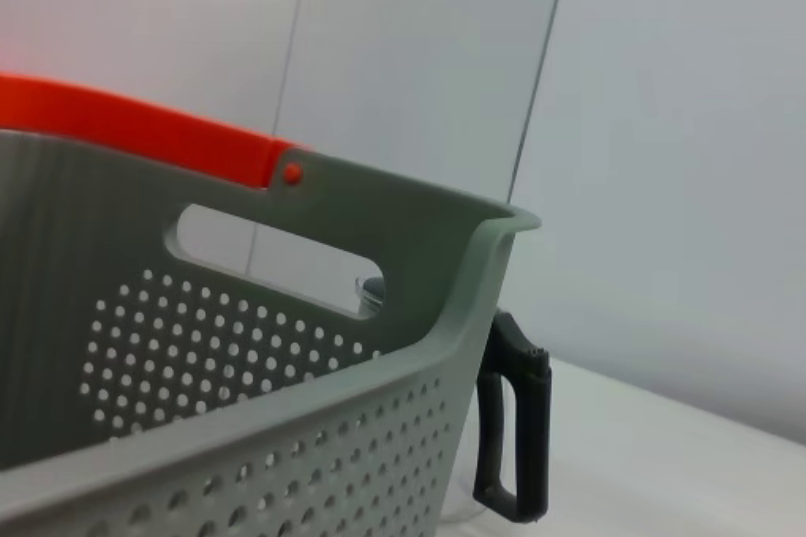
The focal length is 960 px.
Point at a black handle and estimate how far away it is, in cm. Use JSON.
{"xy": [514, 359], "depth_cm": 50.1}
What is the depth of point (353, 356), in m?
0.404
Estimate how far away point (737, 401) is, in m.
0.900
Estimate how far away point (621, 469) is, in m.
0.686
